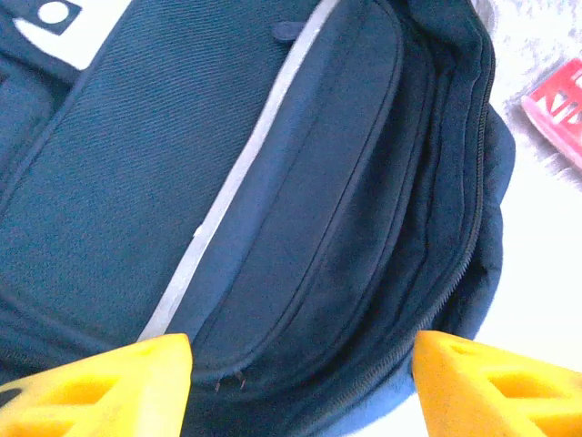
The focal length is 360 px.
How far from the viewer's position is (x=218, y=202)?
173 mm

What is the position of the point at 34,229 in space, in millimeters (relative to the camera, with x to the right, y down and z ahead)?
(-125, 5, 169)

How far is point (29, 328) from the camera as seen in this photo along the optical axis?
0.160 metres

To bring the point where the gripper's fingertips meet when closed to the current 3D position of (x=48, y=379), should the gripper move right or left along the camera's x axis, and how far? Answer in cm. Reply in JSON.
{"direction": "left", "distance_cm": 4.9}

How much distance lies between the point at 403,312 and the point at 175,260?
0.106m

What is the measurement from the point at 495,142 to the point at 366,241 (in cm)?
8.3

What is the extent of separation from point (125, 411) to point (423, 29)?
22.4 centimetres

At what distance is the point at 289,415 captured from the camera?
0.153m

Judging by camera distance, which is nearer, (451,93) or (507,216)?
(451,93)

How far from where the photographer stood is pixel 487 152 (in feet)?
0.584

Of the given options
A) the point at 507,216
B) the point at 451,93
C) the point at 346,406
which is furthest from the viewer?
the point at 507,216

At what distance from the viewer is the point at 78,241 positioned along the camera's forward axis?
169 mm

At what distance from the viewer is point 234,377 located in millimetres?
166

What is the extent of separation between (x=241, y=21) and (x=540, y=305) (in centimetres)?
24.9

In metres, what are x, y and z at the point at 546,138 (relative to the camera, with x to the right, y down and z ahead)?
(0.180, -0.058, 0.254)

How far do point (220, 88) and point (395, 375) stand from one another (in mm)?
163

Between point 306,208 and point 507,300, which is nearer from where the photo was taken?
point 306,208

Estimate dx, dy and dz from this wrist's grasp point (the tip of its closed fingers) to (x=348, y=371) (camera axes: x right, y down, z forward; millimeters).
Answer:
(21, 30, 58)

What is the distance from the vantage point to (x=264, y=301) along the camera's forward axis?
162 mm

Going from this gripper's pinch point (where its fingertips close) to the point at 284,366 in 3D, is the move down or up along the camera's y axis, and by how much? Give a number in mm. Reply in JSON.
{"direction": "down", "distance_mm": 34}

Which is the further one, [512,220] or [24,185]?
[512,220]

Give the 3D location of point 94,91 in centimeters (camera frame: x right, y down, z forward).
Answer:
(-10.9, -6.9, 19.1)

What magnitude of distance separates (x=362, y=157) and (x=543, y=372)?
0.124 metres

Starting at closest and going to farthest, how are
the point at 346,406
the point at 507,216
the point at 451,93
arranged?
the point at 346,406 < the point at 451,93 < the point at 507,216

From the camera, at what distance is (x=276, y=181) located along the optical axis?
17.5cm

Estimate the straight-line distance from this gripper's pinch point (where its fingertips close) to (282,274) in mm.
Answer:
73

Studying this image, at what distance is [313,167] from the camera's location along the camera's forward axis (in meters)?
0.176
